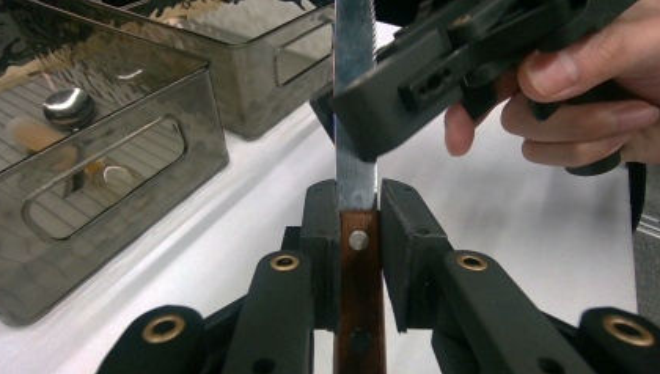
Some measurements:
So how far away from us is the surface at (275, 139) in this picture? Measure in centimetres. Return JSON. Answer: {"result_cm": 27.4}
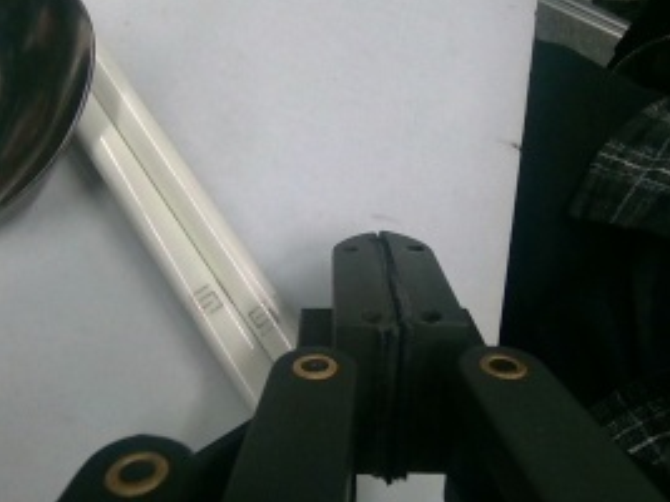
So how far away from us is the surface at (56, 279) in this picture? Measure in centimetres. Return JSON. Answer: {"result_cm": 10.0}
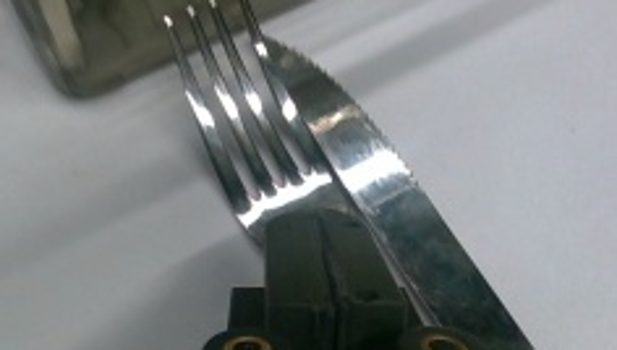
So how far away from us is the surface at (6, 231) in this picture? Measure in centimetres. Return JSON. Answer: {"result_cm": 11.8}
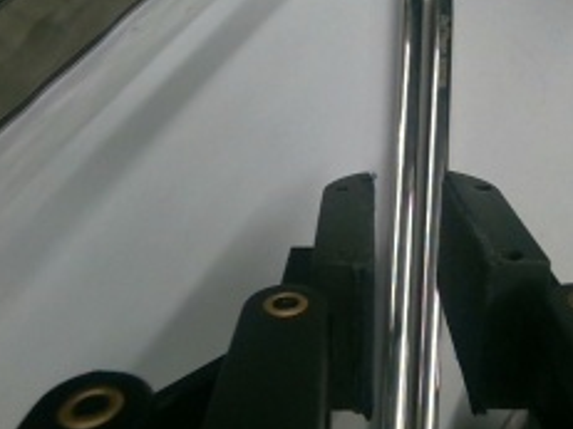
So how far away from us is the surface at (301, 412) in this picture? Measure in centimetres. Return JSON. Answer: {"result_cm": 5.3}
